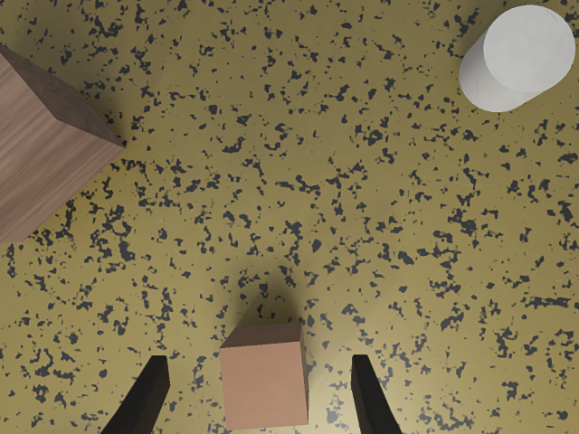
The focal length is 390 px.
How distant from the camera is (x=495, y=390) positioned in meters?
0.206

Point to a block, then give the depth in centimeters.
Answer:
[265, 377], 17.7 centimeters

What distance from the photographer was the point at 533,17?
18.0 cm

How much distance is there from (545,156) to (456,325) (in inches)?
4.03

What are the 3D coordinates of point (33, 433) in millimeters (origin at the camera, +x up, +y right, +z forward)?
(-123, -146, 221)

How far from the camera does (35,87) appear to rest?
17.0 centimetres

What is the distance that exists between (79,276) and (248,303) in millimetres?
99

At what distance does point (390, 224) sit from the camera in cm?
21.2

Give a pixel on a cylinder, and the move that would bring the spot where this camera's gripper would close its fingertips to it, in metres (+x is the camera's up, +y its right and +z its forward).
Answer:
(517, 59), offset (0.125, 0.115, 0.050)

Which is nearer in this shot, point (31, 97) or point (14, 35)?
point (31, 97)

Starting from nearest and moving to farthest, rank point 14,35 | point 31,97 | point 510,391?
1. point 31,97
2. point 510,391
3. point 14,35

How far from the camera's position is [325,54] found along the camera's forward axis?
0.217 m

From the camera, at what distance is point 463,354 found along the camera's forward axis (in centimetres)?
20.8

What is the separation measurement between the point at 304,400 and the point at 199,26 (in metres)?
0.205

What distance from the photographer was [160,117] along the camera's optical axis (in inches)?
8.73

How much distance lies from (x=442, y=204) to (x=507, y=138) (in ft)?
0.163

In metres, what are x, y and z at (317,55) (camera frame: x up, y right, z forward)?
(0.090, 0.015, 0.217)

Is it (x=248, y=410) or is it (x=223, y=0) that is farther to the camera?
(x=223, y=0)

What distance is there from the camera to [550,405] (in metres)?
0.204
